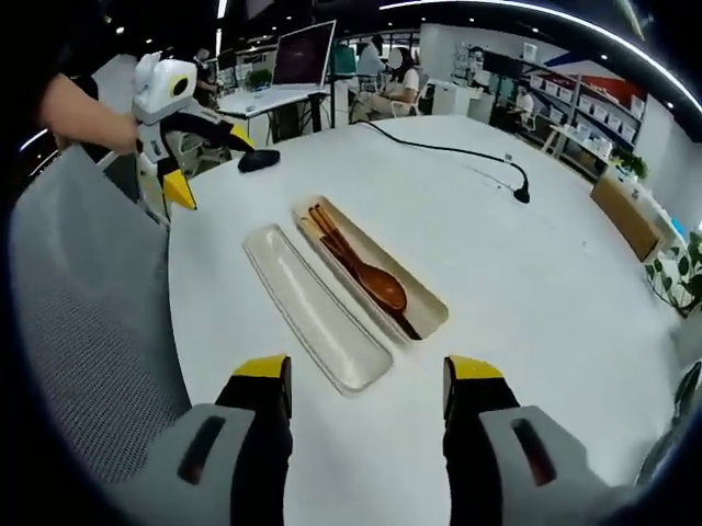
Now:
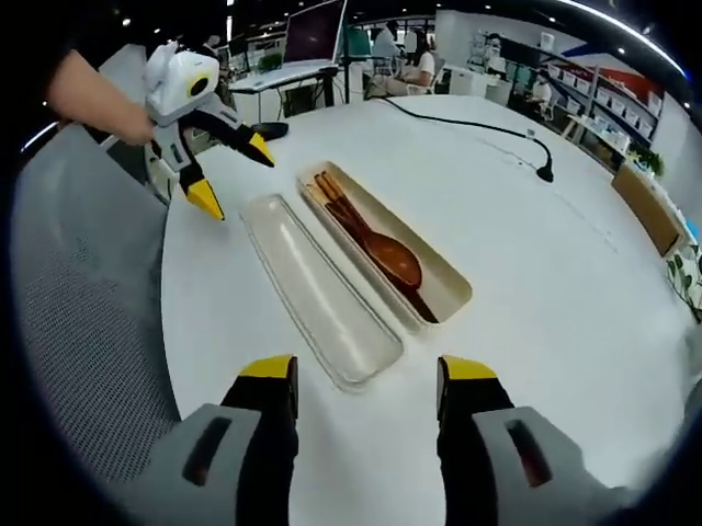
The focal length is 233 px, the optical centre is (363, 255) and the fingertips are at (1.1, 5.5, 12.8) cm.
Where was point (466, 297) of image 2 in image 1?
[444, 317]
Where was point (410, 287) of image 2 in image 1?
[397, 311]
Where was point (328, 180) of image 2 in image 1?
[321, 213]
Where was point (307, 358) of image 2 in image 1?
[312, 371]
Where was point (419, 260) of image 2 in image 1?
[404, 287]
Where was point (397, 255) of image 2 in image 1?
[385, 284]
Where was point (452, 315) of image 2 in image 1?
[432, 332]
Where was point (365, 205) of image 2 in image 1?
[356, 238]
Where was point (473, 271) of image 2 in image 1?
[451, 292]
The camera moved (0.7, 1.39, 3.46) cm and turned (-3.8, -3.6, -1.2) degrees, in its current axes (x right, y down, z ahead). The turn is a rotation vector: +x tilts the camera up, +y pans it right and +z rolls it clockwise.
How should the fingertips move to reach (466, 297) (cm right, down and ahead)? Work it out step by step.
Match in image 1: (444, 317)
Lens distortion: small
Without the rotation = (444, 317) rotated by (3.8, 3.6, 1.2) degrees = (458, 304)
Disparity in x = 458 - 466 = -8 px, too small to triangulate
Depth ≈ 15.6 cm
Right of the camera ≈ 7.5 cm
Down from the camera ≈ 3.1 cm
Offset = (right, down, depth) - fingertips = (7.5, 3.1, 15.6) - (1.1, 5.5, 12.8) = (6.4, -2.4, 2.8) cm
Between the fingers? no
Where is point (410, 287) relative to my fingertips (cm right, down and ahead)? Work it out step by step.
Match in image 1: (397, 311)
Lens distortion: small
Without the rotation = (397, 311) rotated by (3.8, 3.6, 1.2) degrees = (411, 296)
Disparity in y = 296 - 287 = 9 px, too small to triangulate
Depth ≈ 17.4 cm
Right of the camera = (x - centre x) * depth / focal length = (410 - 363) * 17.4 / 233 = 3.5 cm
Down from the camera = (y - centre y) * depth / focal length = (287 - 255) * 17.4 / 233 = 2.4 cm
Offset = (right, down, depth) - fingertips = (3.5, 2.4, 17.4) - (1.1, 5.5, 12.8) = (2.4, -3.1, 4.6) cm
Between the fingers? no
